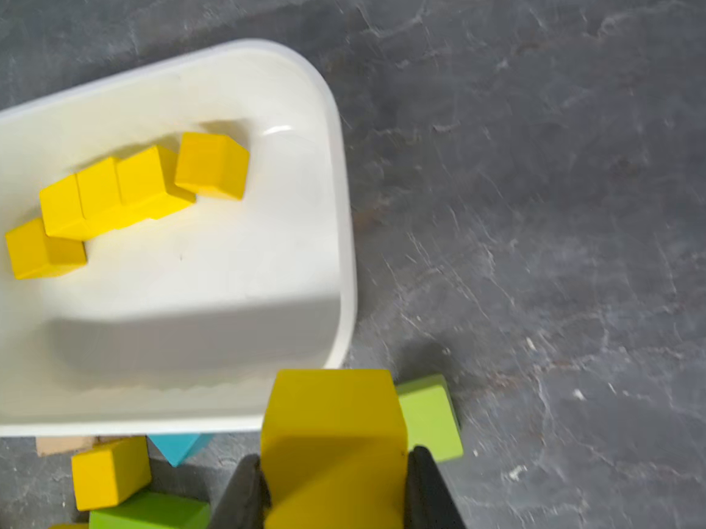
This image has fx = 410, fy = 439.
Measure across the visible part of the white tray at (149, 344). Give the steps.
Physical span ≈ 16.6 cm
Edges: (132, 70), (148, 433)
Apparent span = √((148 - 132)² + (433 - 70)²) = 363 px
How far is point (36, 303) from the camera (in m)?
0.286
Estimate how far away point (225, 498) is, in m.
0.079
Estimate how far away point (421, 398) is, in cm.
19.1
